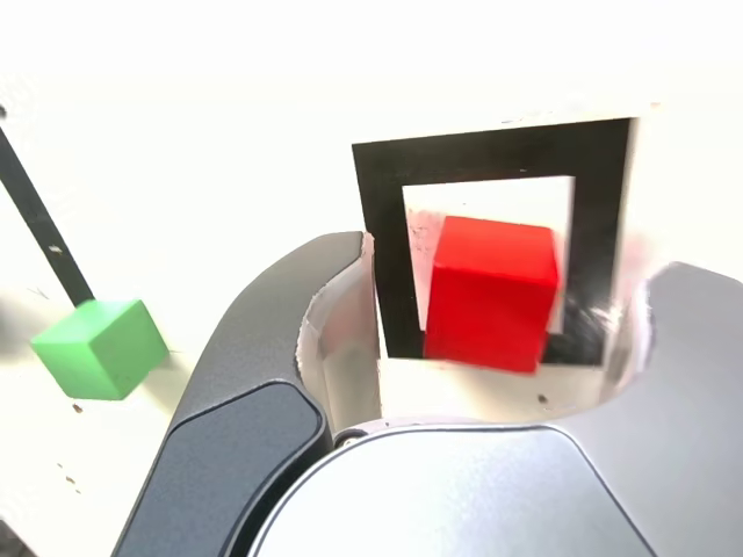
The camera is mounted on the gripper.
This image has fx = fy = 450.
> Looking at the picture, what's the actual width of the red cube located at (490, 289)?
1.6 in
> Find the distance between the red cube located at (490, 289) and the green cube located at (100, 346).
7.5 in
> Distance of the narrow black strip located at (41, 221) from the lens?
9.4 in
